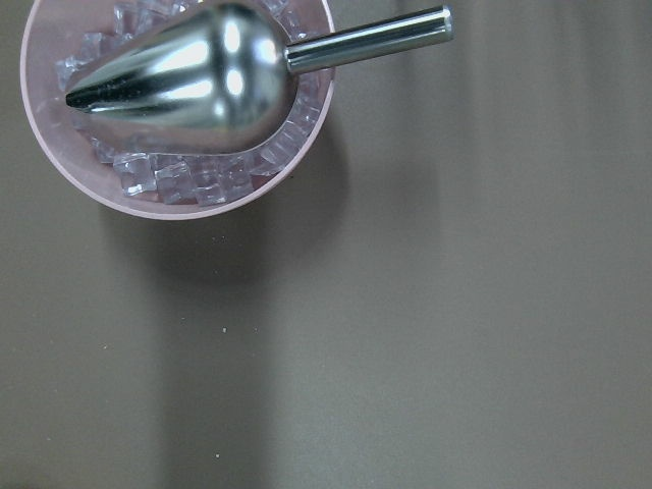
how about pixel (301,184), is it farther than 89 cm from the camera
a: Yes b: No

b: No

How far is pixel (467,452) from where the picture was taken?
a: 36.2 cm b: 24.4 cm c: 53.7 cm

a: 36.2 cm

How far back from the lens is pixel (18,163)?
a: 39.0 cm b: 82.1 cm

a: 39.0 cm

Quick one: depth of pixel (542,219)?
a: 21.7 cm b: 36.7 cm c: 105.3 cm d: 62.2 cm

b: 36.7 cm

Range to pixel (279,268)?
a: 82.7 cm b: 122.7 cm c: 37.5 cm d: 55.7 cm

c: 37.5 cm

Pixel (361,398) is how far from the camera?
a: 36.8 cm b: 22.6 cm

a: 36.8 cm

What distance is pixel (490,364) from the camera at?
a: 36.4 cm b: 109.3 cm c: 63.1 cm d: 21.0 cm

a: 36.4 cm

